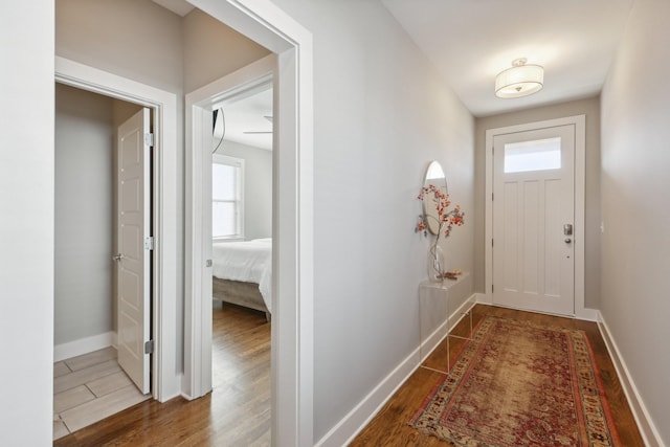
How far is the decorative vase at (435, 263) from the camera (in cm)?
292.6
